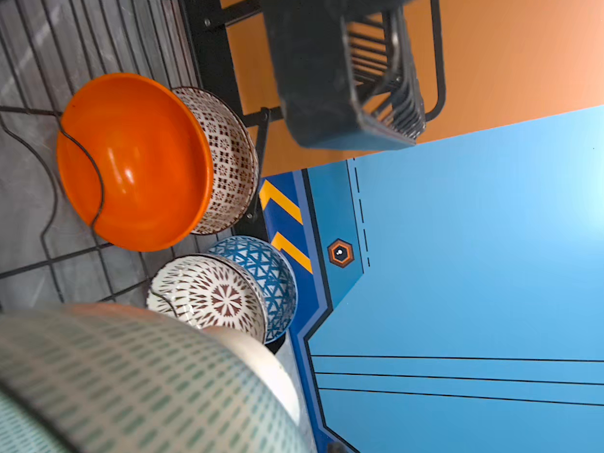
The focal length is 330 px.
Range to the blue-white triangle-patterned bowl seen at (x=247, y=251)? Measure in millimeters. 336 mm
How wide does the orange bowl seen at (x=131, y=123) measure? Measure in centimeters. 11.3 cm
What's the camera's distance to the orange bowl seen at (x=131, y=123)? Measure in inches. 9.5 in
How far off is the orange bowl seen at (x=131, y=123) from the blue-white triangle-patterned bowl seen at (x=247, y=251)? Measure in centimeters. 14.2 cm
